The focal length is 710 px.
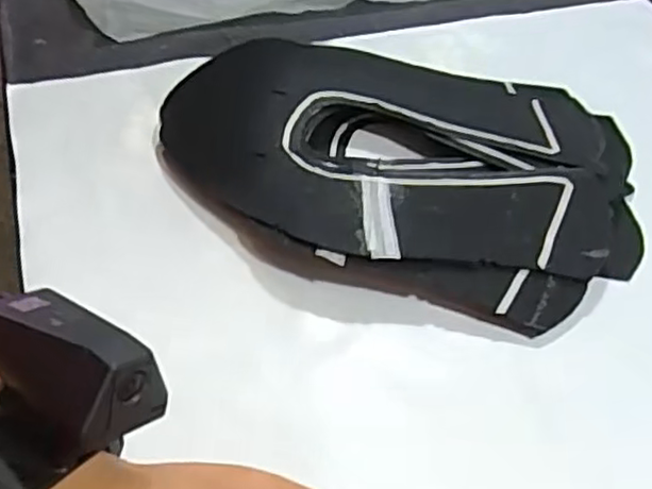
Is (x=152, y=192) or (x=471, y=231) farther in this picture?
(x=152, y=192)

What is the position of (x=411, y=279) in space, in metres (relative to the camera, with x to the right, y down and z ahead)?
(0.041, 0.017, 0.346)

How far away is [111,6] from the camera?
0.519 metres

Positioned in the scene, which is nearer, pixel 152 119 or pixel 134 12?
pixel 152 119

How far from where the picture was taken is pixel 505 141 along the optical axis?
41.0cm

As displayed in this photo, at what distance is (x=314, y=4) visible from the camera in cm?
54.4

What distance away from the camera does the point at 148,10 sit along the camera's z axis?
52.1 cm

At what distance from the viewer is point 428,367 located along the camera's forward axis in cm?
32.9

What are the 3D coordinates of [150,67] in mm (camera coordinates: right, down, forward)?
(-116, -117, 470)

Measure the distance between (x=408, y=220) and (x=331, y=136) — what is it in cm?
10.1

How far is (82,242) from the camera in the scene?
1.230 ft

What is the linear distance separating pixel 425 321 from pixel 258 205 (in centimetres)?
10.3

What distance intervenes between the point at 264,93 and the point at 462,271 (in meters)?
0.165

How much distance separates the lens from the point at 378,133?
17.33 inches

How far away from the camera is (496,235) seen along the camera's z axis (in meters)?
0.358

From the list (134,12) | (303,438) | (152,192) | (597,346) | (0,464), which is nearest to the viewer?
(0,464)

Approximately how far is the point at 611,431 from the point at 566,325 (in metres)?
0.053

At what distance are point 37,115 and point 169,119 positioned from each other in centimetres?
8.5

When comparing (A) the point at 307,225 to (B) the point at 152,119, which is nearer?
(A) the point at 307,225

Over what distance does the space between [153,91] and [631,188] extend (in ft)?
0.983

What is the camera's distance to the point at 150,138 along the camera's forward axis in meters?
0.422

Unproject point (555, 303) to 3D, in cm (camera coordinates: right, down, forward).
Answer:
(11.2, 2.9, 34.6)

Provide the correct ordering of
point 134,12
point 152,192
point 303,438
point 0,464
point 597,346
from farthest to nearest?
1. point 134,12
2. point 152,192
3. point 597,346
4. point 303,438
5. point 0,464
